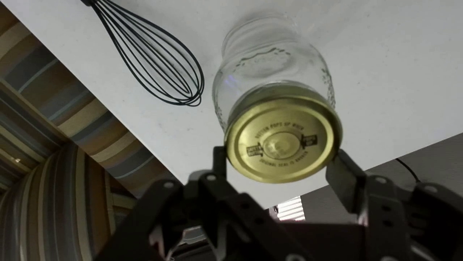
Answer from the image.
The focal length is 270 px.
### Give me the direct distance from the bottle at (274, 91) to the gold lid at (283, 135).
2.5 cm

### What's the gold lid at (283, 135)'s width?
6.5 cm

### Work out how far the bottle at (274, 91) is from the camera's viewpoint.
14.6 cm

